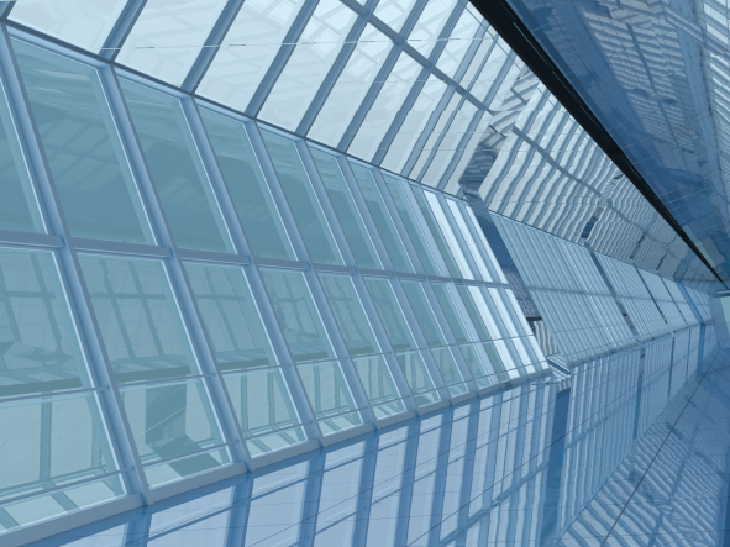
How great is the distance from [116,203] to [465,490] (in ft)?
110

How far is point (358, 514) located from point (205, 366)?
4269mm

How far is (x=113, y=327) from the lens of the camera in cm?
3853

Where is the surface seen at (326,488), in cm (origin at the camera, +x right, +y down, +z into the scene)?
(-32, 161, 883)

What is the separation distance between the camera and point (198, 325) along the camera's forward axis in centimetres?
1121

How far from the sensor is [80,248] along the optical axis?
9.71m

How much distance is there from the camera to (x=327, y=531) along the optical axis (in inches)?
263

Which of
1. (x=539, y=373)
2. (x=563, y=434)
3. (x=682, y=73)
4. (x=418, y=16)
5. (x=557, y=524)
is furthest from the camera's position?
(x=539, y=373)

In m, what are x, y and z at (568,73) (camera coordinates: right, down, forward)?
(2.21, -2.15, 11.33)

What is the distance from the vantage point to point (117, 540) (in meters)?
7.28

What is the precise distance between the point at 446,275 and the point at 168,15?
14.1m

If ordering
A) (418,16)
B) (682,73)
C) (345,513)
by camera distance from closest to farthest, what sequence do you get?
(345,513), (418,16), (682,73)

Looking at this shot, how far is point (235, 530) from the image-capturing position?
714 cm

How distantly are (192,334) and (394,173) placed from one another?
454 inches

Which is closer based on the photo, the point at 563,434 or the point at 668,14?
the point at 668,14

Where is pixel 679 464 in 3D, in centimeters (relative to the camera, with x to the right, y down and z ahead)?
(213, 123, 788)

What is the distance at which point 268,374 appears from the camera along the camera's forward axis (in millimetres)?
33458

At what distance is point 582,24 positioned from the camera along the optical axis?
383 inches

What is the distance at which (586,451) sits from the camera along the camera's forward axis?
9.37 meters

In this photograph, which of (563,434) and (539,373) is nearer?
(563,434)

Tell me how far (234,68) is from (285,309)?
22304mm

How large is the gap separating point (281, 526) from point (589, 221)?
2717cm

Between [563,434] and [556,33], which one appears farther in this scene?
[563,434]
